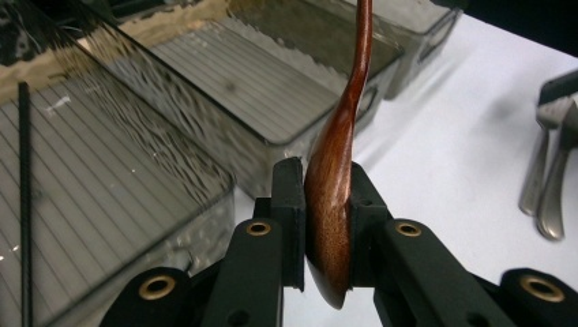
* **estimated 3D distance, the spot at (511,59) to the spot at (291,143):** 39 centimetres
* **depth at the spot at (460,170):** 27 centimetres
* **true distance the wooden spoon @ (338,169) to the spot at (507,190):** 25 centimetres
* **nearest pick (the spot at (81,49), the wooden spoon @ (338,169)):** The wooden spoon @ (338,169)
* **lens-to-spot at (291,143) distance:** 16 centimetres
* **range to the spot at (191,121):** 22 centimetres
